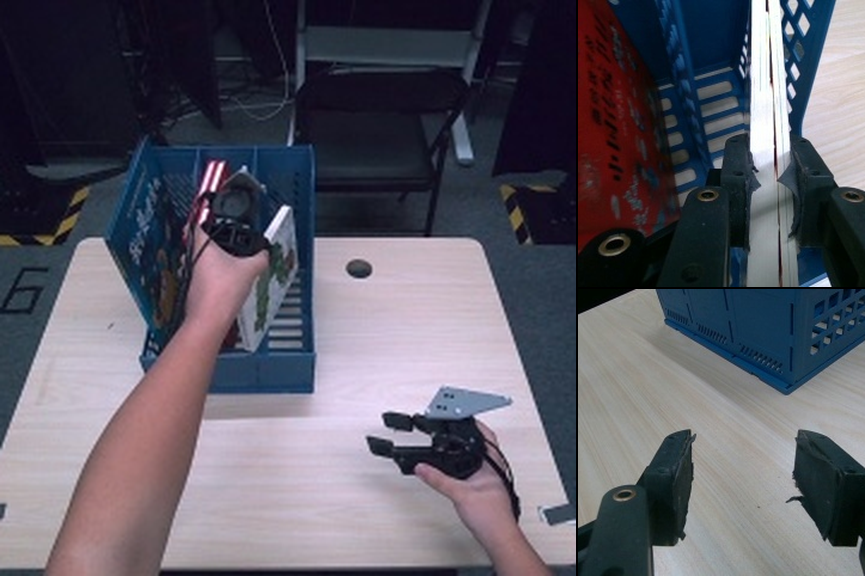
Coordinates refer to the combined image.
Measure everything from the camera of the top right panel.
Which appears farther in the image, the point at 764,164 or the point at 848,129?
the point at 848,129

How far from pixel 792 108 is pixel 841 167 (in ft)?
0.48

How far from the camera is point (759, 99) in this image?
12.1 centimetres

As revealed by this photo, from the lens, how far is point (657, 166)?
0.791ft

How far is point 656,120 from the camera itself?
27.9 centimetres

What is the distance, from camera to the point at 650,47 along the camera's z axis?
0.27 m

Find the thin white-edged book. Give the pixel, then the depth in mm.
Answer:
(770,108), 118 mm

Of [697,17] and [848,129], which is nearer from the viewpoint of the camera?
[697,17]

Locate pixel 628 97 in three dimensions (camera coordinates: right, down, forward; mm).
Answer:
(-70, -35, 203)

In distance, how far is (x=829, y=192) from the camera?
77 mm

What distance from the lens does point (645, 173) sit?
199 millimetres

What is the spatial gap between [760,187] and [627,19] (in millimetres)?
208

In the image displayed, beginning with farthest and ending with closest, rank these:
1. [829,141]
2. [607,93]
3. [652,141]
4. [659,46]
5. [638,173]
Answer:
[829,141], [659,46], [652,141], [638,173], [607,93]

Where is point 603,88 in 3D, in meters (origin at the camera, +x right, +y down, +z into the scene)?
(-0.069, -0.032, 0.158)

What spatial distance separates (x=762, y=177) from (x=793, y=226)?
0.065 ft

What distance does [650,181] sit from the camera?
0.21m

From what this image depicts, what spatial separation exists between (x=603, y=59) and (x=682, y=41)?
65 millimetres

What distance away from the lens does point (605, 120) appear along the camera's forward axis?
15.1 cm
